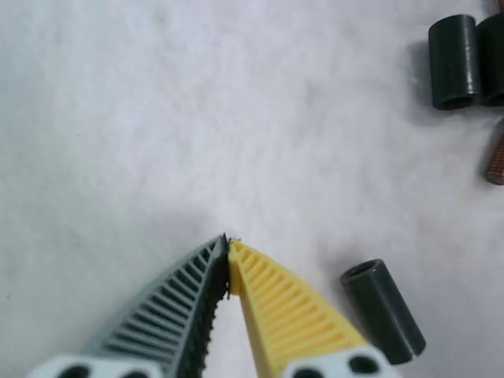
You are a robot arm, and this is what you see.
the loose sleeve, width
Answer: 18mm
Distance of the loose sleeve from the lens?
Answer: 128mm
